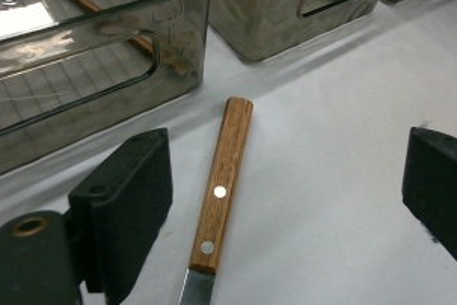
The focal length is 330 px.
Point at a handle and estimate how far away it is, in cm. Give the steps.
Pixel: (239, 109)
Endpoints: (202, 269), (240, 98)
Size in pixels = √((240 - 202)² + (269 - 98)²) = 175 px
True size ≈ 9.6 cm
Distance = focal length × true size / size in pixels = 330 × 9.6 / 175 = 18.1 cm
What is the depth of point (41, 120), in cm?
14.7
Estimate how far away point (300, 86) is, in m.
0.232
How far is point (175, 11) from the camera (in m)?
0.151
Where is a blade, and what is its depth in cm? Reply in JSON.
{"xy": [199, 280], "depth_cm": 14.7}
